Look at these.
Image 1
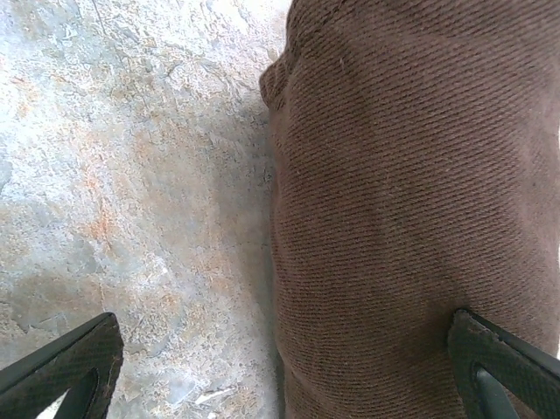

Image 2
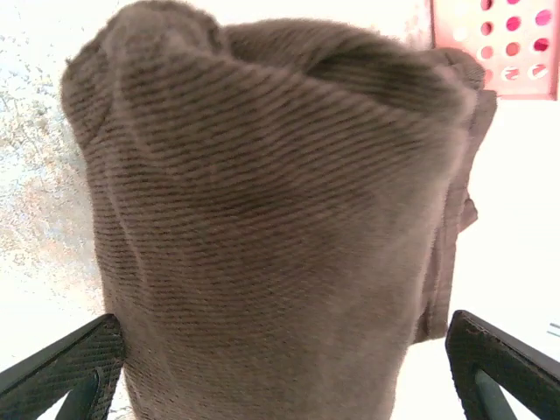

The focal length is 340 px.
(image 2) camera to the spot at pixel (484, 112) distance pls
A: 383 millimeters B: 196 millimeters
B
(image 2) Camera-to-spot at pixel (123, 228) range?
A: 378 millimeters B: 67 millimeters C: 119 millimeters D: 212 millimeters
B
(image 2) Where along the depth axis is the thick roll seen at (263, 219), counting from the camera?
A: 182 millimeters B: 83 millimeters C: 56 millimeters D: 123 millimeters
C
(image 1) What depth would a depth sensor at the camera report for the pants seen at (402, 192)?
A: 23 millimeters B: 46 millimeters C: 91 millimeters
C
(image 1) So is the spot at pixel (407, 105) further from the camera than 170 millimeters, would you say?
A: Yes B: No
B
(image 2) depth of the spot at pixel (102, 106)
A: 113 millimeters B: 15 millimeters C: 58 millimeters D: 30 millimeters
C
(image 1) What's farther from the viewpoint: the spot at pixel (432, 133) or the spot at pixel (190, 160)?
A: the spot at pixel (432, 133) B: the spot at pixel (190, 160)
B
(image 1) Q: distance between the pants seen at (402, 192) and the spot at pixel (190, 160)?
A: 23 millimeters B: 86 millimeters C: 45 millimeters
B
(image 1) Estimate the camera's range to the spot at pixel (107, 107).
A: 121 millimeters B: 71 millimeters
A
